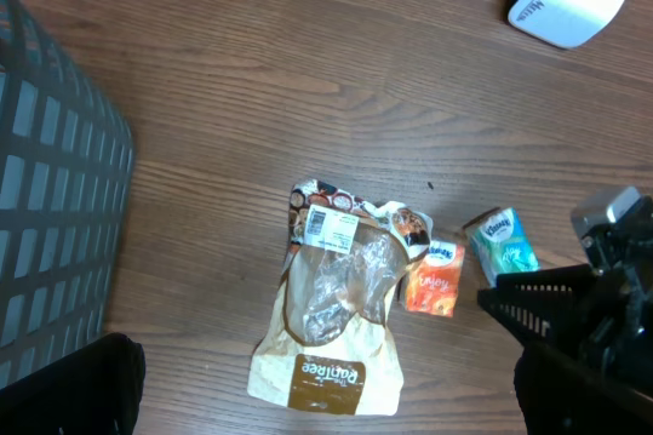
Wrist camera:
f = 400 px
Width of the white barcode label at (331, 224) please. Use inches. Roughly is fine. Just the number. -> 2
